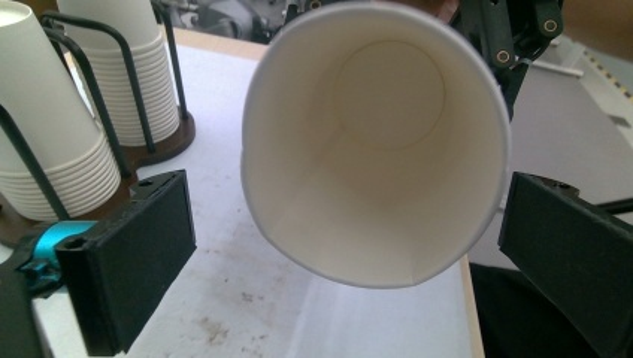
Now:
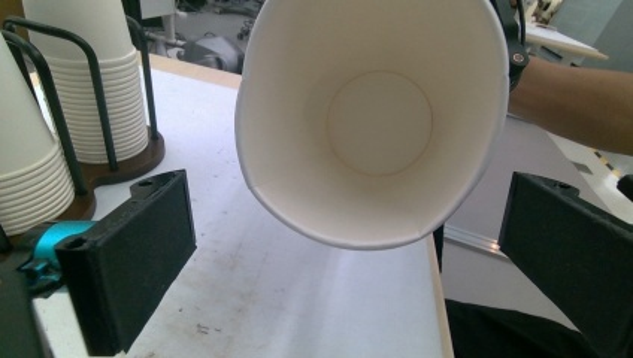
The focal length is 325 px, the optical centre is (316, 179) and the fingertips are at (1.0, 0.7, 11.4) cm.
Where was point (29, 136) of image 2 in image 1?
[77, 129]
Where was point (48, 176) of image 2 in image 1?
[98, 163]
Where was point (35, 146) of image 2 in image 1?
[84, 136]
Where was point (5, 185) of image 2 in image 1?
[64, 174]
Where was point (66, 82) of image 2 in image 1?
[103, 72]
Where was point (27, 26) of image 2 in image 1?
[62, 20]
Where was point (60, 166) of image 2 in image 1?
[106, 152]
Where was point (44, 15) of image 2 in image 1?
[75, 7]
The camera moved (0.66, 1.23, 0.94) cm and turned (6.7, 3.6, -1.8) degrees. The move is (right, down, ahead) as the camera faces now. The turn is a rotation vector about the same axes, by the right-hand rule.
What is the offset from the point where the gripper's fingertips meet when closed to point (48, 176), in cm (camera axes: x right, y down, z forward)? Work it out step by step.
Same point in image 1: (98, 163)
Lens distortion: small
Corrected for the turn = (98, 163) rotated by (-6.7, -3.6, 1.8) degrees = (67, 194)
Disparity in x = 67 − 48 = 19 px
Pixels from centre = 67 − 316 = -249 px
Depth = (focal length × move right − pixels from centre × move ahead) / disparity = (325 × 0.66 − (-249) × 0.94) / 19 = (214.5 − (-234.06)) / 19 = 448.56 / 19 = 23.6 cm
Right of the camera ≈ -19.7 cm
Down from the camera ≈ -0.2 cm
From the fingertips = (right, down, depth) − fingertips = (-19.7, -0.2, 23.6) − (1.0, 0.7, 11.4) = (-20.7, -0.9, 12.2) cm
Between the fingers? no
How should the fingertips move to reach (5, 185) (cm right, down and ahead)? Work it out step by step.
Same point in image 1: (64, 174)
Lens distortion: small
Corrected for the turn = (64, 174) rotated by (-6.7, -3.6, 1.8) degrees = (28, 204)
Disparity in x = 28 − 5 = 23 px
Pixels from centre = 28 − 316 = -288 px
Depth = (focal length × move right − pixels from centre × move ahead) / disparity = (325 × 0.66 − (-288) × 0.94) / 23 = (214.5 − (-270.72)) / 23 = 485.22 / 23 = 21.1 cm
Right of the camera ≈ -20.4 cm
Down from the camera ≈ 0.4 cm
From the fingertips = (right, down, depth) − fingertips = (-20.4, 0.4, 21.1) − (1.0, 0.7, 11.4) = (-21.4, -0.3, 9.7) cm
Between the fingers? no
